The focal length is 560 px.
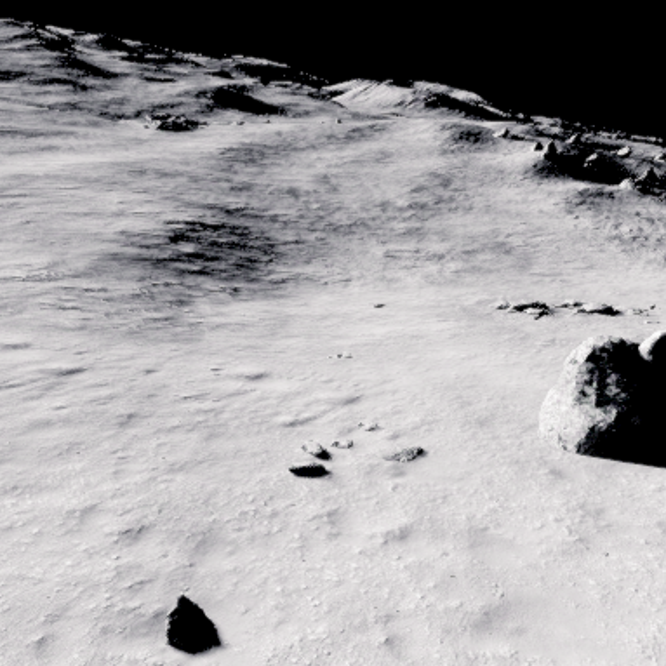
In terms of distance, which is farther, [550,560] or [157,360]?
[157,360]

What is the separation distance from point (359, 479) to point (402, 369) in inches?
321

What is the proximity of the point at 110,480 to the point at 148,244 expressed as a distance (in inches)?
1056

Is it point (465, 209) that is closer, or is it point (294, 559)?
point (294, 559)

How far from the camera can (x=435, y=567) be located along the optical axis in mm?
8229

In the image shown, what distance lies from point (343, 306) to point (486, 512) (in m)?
21.1

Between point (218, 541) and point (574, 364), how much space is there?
26.9ft

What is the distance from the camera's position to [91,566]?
7587 mm

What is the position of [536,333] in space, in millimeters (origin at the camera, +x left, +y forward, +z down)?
(-8282, 24876, 42)

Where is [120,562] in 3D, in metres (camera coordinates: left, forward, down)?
(3.14, 7.74, 3.39)

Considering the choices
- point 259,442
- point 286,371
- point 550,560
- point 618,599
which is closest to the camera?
point 618,599

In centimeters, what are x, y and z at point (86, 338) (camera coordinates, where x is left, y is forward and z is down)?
(865, 1835, 19)

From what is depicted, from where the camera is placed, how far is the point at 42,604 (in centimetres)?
677

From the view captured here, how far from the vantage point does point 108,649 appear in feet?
20.2

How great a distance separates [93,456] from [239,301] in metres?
17.7

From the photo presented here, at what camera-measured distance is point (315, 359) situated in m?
19.6

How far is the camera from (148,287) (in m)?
26.3

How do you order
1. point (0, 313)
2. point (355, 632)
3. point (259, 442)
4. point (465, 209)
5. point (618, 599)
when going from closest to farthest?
point (355, 632), point (618, 599), point (259, 442), point (0, 313), point (465, 209)

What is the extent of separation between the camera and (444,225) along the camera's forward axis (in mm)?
65469

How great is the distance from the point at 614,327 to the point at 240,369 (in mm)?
17395

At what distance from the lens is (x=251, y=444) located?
12053 millimetres

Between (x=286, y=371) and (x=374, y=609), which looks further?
(x=286, y=371)

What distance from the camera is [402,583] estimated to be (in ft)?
25.7
